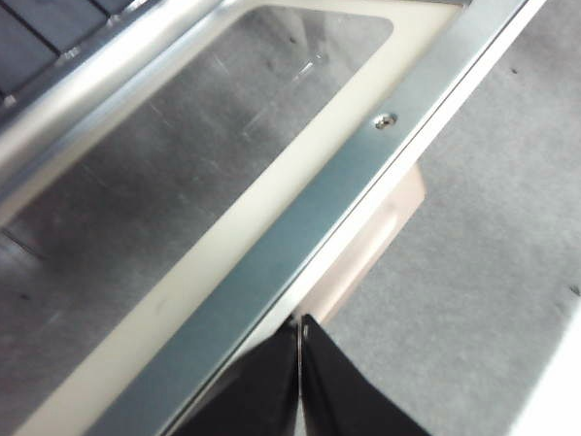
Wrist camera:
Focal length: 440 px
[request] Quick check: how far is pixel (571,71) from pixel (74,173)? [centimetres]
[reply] 36 cm
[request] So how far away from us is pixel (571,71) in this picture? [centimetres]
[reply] 33 cm
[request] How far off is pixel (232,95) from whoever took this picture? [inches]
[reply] 11 in
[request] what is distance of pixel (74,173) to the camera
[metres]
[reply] 0.25 m
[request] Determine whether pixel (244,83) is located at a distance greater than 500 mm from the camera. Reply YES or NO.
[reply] NO
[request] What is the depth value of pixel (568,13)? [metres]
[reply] 0.35 m
